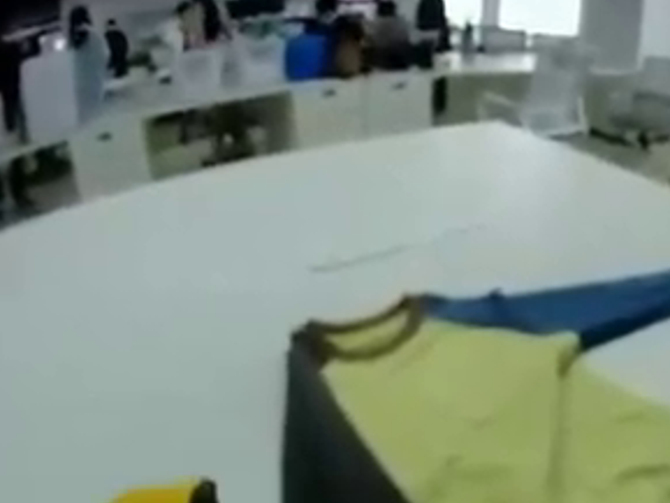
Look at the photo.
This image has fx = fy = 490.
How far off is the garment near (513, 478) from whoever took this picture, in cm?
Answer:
32.2 cm.
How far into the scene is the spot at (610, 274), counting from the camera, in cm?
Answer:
56.9 cm.
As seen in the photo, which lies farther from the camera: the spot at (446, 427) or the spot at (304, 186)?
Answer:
The spot at (304, 186).
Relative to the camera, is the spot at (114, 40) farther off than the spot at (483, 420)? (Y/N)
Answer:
Y.
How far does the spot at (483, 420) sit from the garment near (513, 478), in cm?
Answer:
6.8 cm.
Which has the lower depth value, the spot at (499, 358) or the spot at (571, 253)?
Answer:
The spot at (499, 358).
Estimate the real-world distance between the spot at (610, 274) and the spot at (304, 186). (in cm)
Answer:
60.6 cm.
